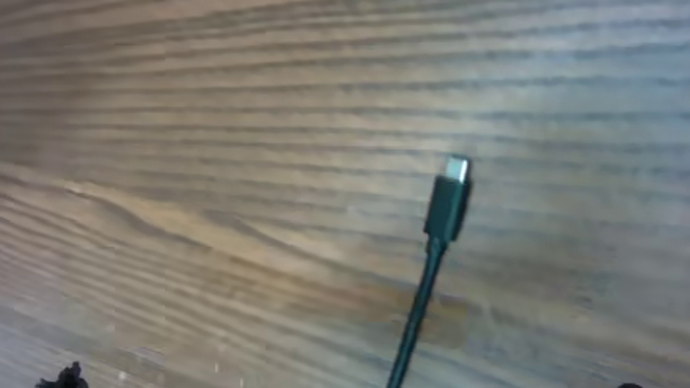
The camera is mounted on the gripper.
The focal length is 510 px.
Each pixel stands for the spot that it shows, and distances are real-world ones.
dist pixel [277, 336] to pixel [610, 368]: 120 mm.
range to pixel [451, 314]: 175 mm.
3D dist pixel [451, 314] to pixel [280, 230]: 72 mm.
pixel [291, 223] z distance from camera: 197 mm.
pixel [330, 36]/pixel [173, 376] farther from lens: Pixel [173, 376].
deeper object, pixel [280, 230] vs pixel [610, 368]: Pixel [280, 230].
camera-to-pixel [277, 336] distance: 201 mm.
